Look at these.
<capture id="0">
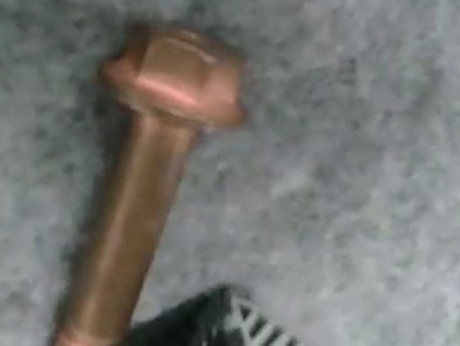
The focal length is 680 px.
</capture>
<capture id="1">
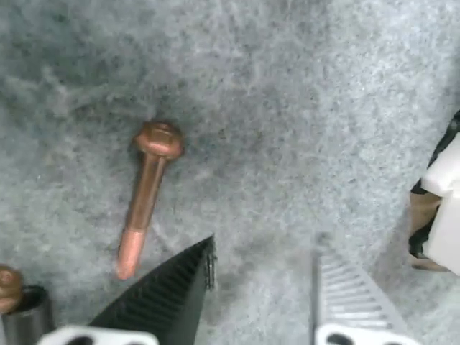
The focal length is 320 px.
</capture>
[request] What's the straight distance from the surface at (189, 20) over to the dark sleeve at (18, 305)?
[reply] approx. 14.0 centimetres
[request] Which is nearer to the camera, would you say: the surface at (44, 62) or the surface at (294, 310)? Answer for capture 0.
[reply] the surface at (44, 62)
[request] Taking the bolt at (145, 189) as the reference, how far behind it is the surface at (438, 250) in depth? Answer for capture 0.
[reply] approx. 3.6 centimetres
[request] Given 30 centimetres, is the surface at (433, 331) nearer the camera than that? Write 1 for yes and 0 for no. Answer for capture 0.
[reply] 1
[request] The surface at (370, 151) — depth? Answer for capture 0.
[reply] approx. 12.1 centimetres
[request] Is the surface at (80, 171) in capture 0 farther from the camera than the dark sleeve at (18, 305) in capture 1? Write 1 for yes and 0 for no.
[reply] 0
